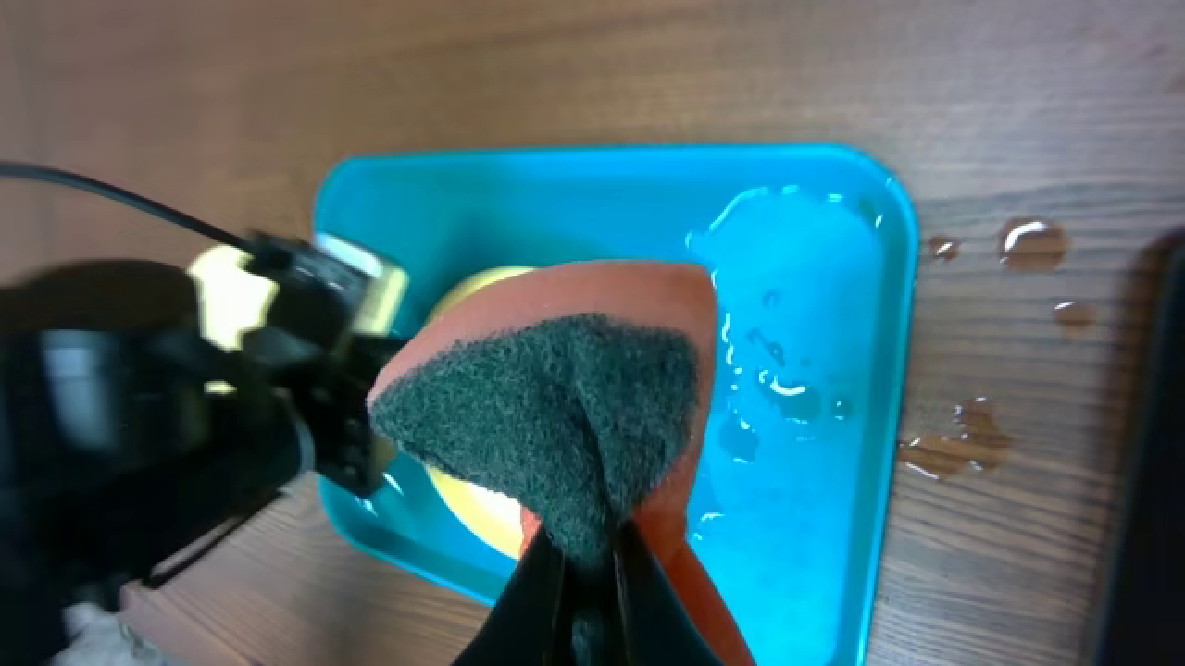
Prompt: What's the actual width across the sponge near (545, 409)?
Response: 3.6 cm

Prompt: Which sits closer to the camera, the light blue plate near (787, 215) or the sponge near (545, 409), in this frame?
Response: The sponge

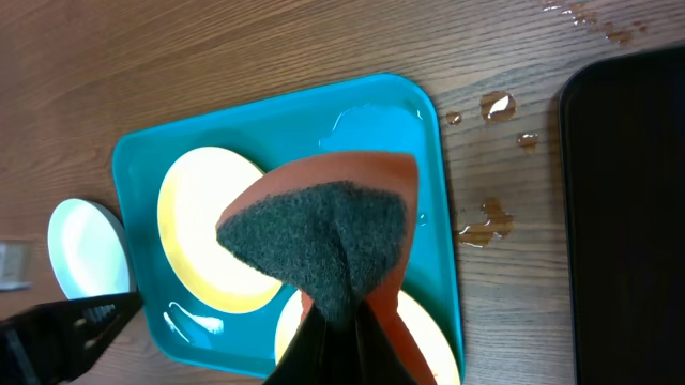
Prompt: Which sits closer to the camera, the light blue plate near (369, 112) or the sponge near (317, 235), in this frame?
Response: The sponge

